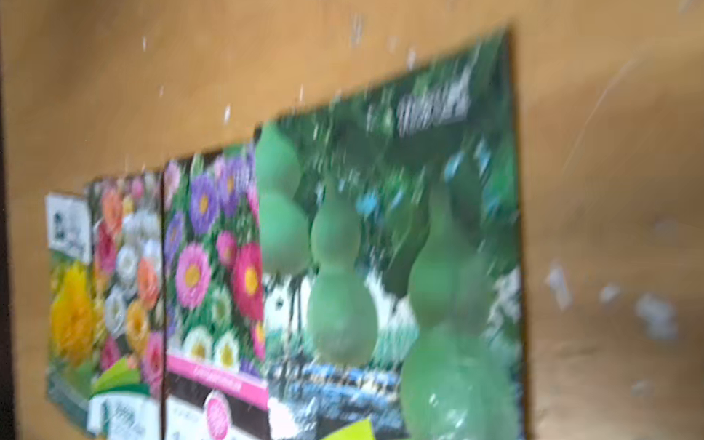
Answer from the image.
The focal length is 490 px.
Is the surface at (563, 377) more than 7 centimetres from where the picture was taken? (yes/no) Yes.
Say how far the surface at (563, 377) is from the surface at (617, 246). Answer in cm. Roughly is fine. Approximately 4 centimetres.
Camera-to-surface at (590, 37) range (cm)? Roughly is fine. Approximately 13 centimetres.
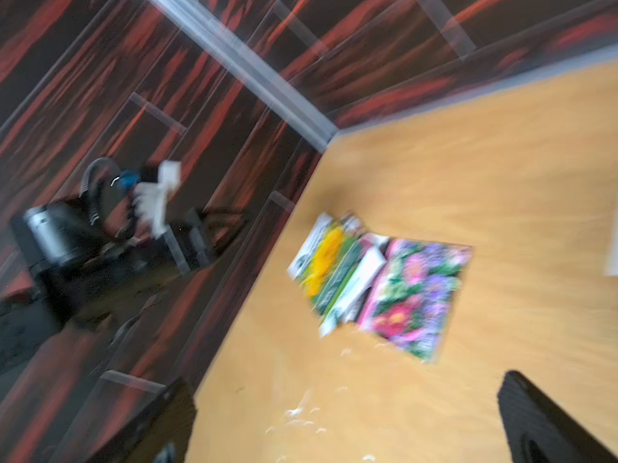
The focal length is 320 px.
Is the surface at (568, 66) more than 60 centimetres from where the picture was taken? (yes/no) No.
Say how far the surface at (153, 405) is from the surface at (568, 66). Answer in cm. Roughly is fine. Approximately 46 centimetres.
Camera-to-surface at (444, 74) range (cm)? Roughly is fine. Approximately 46 centimetres.
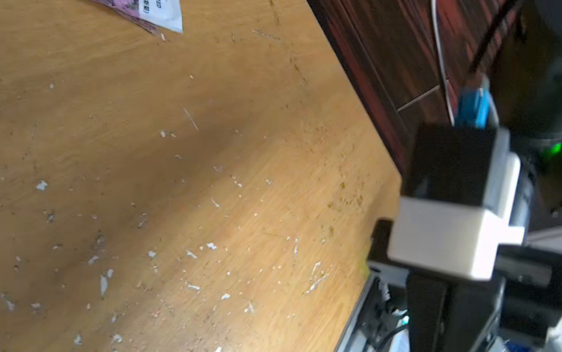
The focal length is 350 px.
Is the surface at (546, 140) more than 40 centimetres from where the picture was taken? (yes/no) No.
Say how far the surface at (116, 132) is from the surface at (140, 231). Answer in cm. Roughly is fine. Approximately 9 centimetres.
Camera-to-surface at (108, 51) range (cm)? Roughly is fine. Approximately 38 centimetres.
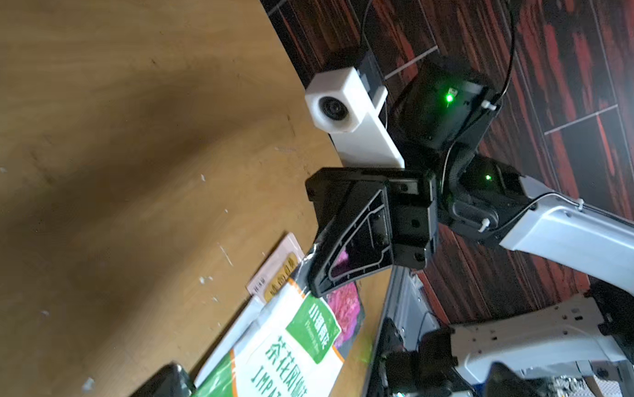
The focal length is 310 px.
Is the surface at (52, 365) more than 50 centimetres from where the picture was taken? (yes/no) No.
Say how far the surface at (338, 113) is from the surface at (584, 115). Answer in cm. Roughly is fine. Approximately 58 centimetres.
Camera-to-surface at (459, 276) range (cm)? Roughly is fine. Approximately 78 centimetres.
